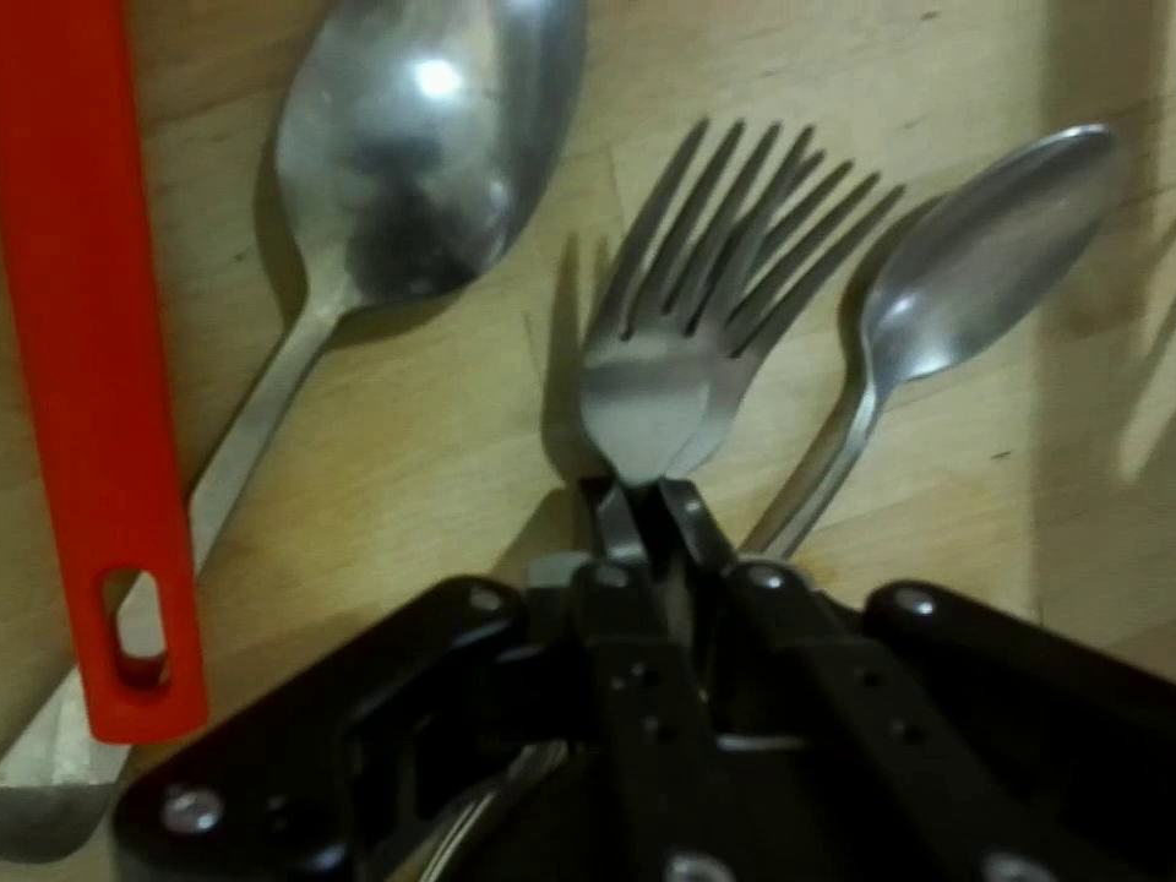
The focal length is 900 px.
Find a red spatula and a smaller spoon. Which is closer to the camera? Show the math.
Red spatula: at (81, 308), depth ≈ 12.9 cm
Smaller spoon: at (990, 268), depth ≈ 16.3 cm
Comparison: 12.9 < 16.3
Closer: red spatula
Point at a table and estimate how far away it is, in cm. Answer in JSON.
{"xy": [364, 489], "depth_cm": 16.5}
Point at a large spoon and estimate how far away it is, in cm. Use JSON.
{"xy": [425, 135], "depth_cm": 13.4}
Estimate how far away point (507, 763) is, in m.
0.124
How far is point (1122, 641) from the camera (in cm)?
24.0
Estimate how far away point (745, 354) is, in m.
0.168
